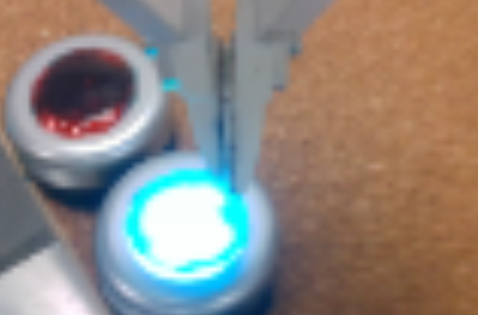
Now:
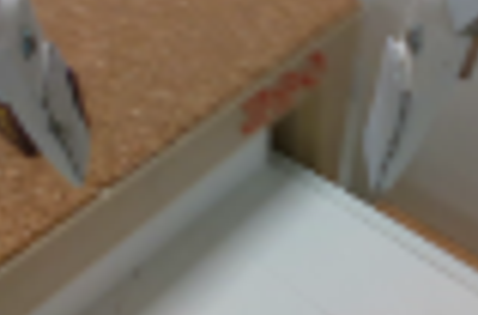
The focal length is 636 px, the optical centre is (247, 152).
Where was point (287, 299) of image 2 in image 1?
out of view
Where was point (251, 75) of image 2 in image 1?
out of view
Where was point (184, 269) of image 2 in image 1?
out of view
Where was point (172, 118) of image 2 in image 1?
out of view
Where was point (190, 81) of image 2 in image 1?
out of view
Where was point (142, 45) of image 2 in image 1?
out of view
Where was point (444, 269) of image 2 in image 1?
out of view
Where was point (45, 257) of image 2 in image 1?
out of view
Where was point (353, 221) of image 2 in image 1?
out of view
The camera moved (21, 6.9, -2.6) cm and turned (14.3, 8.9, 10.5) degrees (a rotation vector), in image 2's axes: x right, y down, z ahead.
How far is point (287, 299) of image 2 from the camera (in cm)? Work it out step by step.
Match in image 1: out of view, so can't triangulate
Depth by eye ≈ 38.0 cm
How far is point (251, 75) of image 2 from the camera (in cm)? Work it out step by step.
Match in image 1: out of view, so can't triangulate
Depth by eye ≈ 35.8 cm
